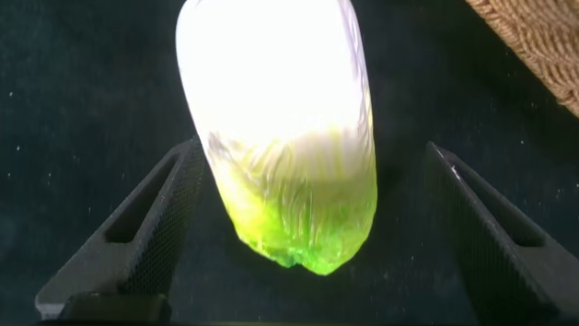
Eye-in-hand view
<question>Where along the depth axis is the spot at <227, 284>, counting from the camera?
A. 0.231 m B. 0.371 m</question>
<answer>A</answer>
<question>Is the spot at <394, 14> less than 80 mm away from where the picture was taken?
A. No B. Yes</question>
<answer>A</answer>
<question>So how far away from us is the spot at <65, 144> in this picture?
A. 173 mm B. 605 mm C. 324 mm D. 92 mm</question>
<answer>A</answer>
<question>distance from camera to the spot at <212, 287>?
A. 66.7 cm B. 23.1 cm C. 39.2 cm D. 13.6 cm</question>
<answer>B</answer>
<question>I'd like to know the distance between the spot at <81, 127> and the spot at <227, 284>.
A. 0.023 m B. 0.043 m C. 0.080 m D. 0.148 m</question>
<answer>D</answer>
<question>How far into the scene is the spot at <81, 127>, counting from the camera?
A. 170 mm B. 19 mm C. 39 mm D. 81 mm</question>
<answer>A</answer>
